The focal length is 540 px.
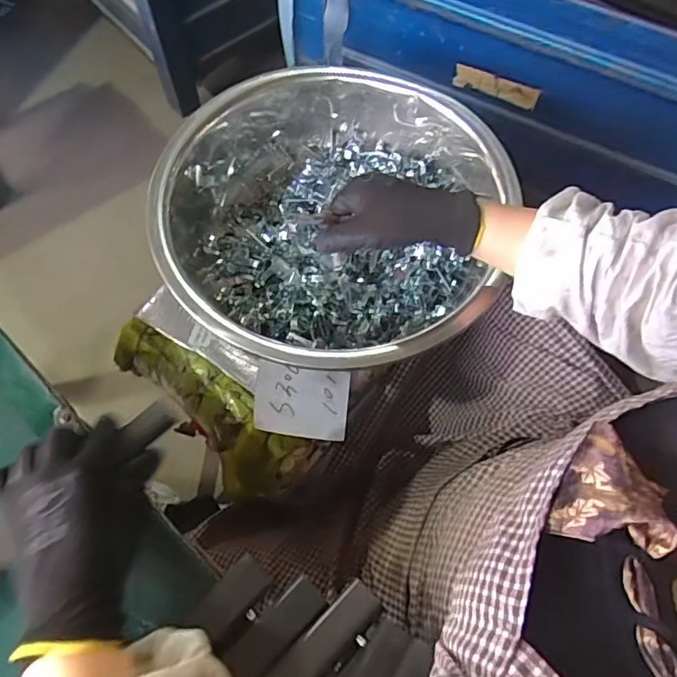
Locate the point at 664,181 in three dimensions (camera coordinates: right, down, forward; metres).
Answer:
(0.485, -0.233, 0.811)

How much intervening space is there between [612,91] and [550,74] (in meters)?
0.084

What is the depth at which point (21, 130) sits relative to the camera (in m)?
1.426

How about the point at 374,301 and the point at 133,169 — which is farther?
the point at 133,169

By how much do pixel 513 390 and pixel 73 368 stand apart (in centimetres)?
103.7

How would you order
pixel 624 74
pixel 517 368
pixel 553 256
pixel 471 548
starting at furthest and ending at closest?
pixel 624 74 → pixel 517 368 → pixel 553 256 → pixel 471 548

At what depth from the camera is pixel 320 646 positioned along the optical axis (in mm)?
356

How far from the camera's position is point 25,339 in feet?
3.906

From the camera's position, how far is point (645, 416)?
27.6 centimetres

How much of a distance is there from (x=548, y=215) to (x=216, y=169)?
0.411 meters

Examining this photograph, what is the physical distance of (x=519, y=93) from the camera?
0.785 m

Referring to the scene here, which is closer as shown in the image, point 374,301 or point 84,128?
point 374,301

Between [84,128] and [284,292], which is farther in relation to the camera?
[84,128]

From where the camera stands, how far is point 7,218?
1.407 meters

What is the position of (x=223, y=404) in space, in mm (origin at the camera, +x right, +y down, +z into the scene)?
(-125, 72, 593)

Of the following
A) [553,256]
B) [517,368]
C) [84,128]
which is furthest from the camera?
[84,128]

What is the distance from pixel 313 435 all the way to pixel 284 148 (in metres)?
0.372

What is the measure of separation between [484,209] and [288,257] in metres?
0.235

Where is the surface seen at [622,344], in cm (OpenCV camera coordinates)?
(23.2, 0.5, 44.4)

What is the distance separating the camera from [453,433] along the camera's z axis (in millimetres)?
624

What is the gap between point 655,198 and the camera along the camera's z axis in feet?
2.756

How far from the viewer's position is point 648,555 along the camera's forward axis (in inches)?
9.28

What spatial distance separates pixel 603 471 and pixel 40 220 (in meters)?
1.552
